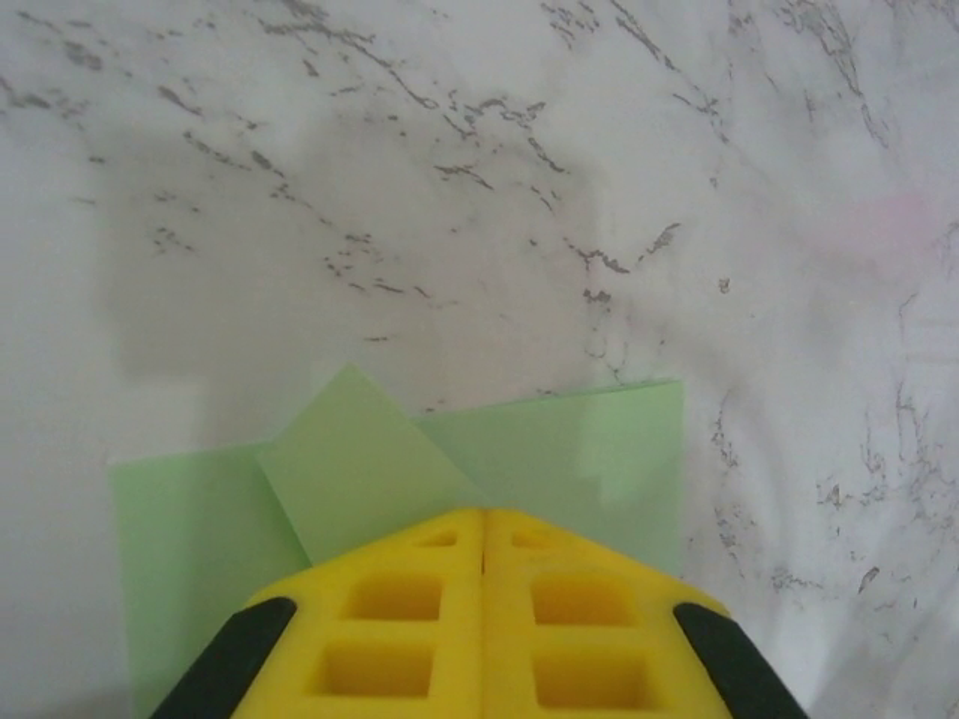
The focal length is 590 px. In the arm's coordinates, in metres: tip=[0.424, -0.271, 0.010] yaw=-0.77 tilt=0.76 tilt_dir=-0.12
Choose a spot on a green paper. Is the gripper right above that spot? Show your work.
Green paper: pixel (354, 475)
Spot straight below the gripper: (483, 539)
Gap right in the image: about -0.022 m
Gap up in the image: about 0.014 m
Image right, in the arm's axes = (cos(yaw), sin(yaw)) = (cos(-0.77), sin(-0.77)) = (0.718, -0.696)
Image up, in the arm's axes = (-sin(yaw), cos(yaw)) = (0.696, 0.718)
Move = gap right * image right + gap up * image up = -0.022 * (0.718, -0.696) + 0.014 * (0.696, 0.718) = (-0.006, 0.025) m
Goal = tip + move = (0.424, -0.271) + (-0.006, 0.025) = (0.418, -0.246) m
Distance to move = sqrt((-0.006)^2 + 0.025^2) = 0.026 m
Lined up (within 0.02 m)? 0.026 >= 0.02, so no
